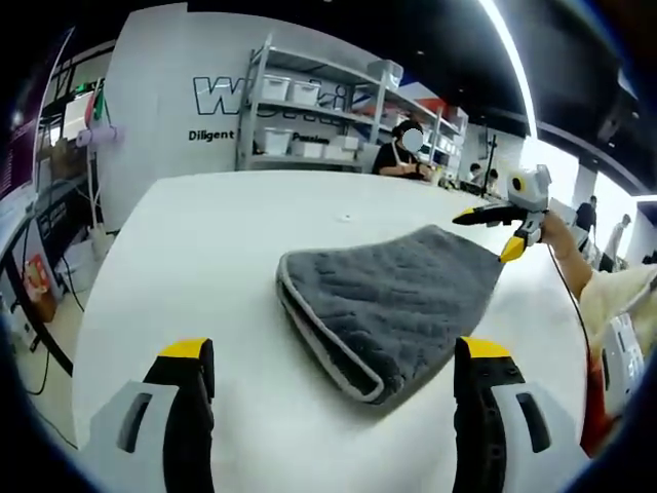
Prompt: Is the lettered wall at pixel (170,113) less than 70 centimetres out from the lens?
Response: nope

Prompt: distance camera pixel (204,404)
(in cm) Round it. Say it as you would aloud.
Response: six centimetres

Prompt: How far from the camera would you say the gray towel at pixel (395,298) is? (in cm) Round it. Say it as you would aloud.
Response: twenty centimetres

